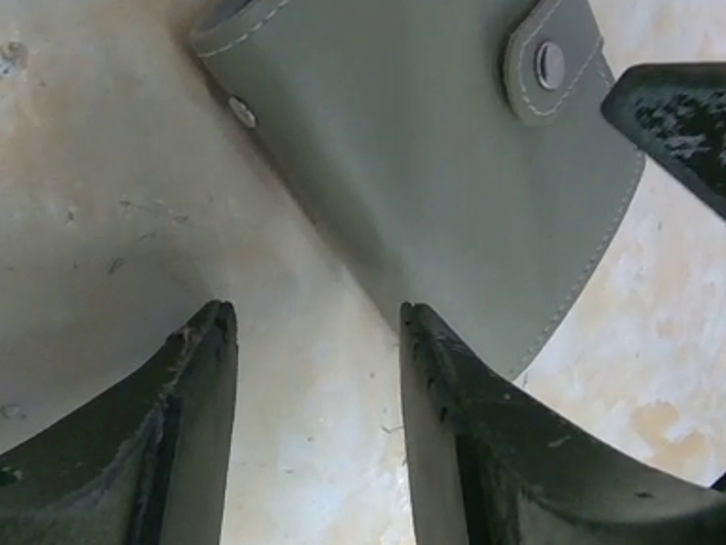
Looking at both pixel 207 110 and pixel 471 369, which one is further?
pixel 207 110

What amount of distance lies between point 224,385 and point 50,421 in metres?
0.032

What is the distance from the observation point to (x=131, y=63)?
0.436 ft

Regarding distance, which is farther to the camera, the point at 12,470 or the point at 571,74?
the point at 571,74

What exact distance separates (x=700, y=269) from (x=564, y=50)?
13.3 centimetres

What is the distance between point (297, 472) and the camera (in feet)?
0.568

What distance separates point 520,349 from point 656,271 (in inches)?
3.53

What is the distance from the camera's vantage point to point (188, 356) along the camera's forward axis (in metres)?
0.112

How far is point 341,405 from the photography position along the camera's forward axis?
0.585 feet

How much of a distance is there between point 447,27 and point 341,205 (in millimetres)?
39

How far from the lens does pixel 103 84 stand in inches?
5.14

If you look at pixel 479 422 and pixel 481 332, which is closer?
pixel 479 422

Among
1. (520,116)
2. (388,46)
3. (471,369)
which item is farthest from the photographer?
(520,116)

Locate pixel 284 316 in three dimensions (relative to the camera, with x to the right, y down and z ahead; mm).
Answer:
(-16, 9, 164)

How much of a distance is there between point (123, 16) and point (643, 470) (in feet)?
0.339

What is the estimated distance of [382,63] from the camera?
144 mm

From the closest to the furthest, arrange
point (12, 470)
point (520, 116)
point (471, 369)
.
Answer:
point (12, 470), point (471, 369), point (520, 116)

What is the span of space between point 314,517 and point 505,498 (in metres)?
0.116

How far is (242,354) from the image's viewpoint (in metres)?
0.159

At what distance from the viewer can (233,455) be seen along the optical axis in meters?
0.161

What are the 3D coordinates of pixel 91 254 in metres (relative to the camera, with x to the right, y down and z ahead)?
(-0.046, -0.003, 0.135)

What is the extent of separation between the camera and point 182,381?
0.338 ft

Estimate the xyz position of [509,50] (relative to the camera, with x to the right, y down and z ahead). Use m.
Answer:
(0.029, -0.044, 0.160)
